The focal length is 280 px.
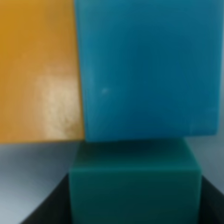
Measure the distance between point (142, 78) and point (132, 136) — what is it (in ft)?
0.062

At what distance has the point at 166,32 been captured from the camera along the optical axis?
0.086 meters

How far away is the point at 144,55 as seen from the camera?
8.7cm

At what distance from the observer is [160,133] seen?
0.299ft

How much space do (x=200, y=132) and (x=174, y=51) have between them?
27 millimetres

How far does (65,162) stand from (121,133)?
0.206 feet

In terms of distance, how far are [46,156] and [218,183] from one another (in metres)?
0.087

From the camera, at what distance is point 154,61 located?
0.087 metres

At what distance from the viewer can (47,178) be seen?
14.9cm

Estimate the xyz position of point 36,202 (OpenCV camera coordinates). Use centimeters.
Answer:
(-4.0, 4.8, 15.1)

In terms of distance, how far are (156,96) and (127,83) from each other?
0.034 feet

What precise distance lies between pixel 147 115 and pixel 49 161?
0.075 meters

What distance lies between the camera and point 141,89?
8.9 cm

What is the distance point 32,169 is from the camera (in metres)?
0.148

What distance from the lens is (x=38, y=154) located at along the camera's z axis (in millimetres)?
146

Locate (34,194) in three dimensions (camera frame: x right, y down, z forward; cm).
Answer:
(-4.1, 4.3, 14.9)

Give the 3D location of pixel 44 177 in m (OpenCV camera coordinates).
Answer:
(-0.036, 0.034, 0.149)

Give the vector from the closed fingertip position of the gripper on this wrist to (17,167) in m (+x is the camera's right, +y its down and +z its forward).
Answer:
(-0.056, -0.002, 0.028)

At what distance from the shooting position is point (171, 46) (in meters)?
0.086
